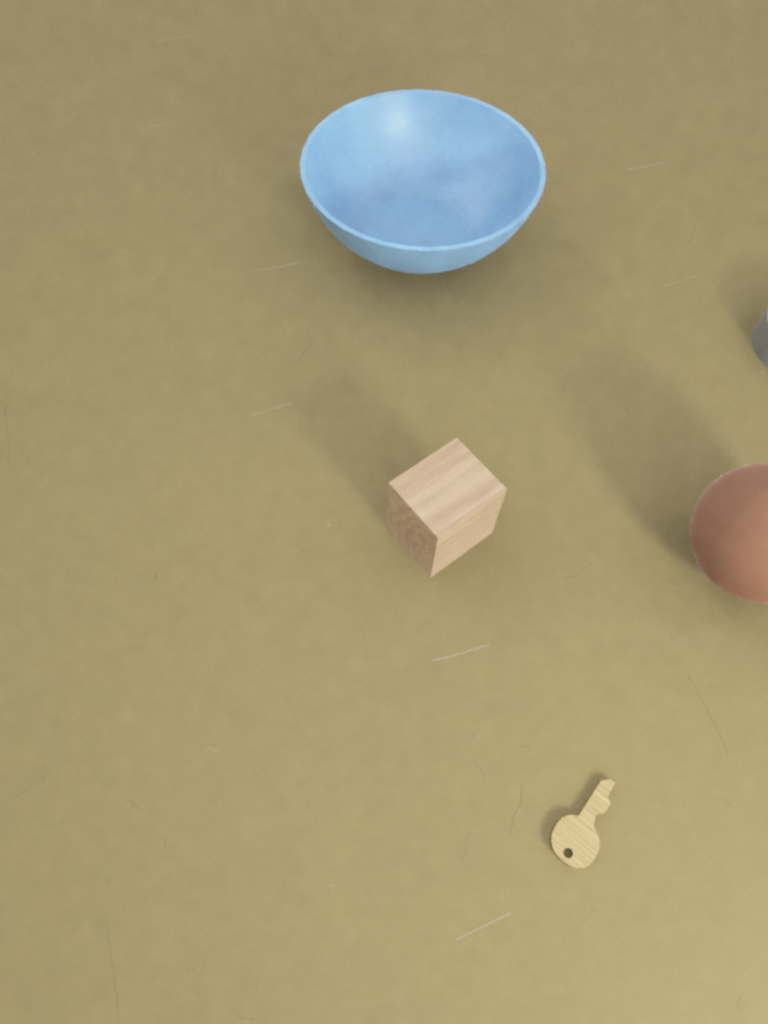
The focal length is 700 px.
**Question:** What's the z-distance of the bowl at pixel 422,178 from the camera? In millimeters, please. Answer in a sentence.
**Answer:** The distance from the camera to the bowl at pixel 422,178 is 484mm.

**Question:** Please determine how far apart the key at pixel 581,829 and the block at pixel 443,506 are. In millimeters, please. Answer in a sentence.
**Answer:** The vector from the key at pixel 581,829 to the block at pixel 443,506 has a length of 150mm.

**Question:** Not the pixel distance, the real one: how far is the surface at 449,476 from the bowl at pixel 422,178? In millimeters, please. Answer in a sentence.
**Answer:** Going straight from the surface at 449,476 to the bowl at pixel 422,178 covers 263mm.

**Question:** What's the spatial distance between the surface at 504,139 and the surface at 692,853? In millimeters, please. Answer in a sentence.
**Answer:** The surface at 504,139 and the surface at 692,853 are 420mm apart.

**Question:** Given the surface at 504,139 and the surface at 728,586, return the one closer to the camera. Answer in a sentence.
**Answer:** Looking at the surface at 504,139 and the surface at 728,586, the camera sits closer to the surface at 728,586.

**Question:** Any idea how far the surface at 728,586 is from the surface at 437,493? In millimeters, please. Answer in a sentence.
**Answer:** The surface at 728,586 and the surface at 437,493 sit about 141mm from each other.

**Question:** How far into the scene is the block at pixel 443,506, counting from the camera? In millimeters, please. Answer in a sentence.
**Answer:** The block at pixel 443,506 is at a depth of 321mm.

**Question:** Along the viewing direction, how far away is the key at pixel 581,829? In millimeters, please. Answer in a sentence.
**Answer:** The camera's distance to the key at pixel 581,829 comes out to 298mm.

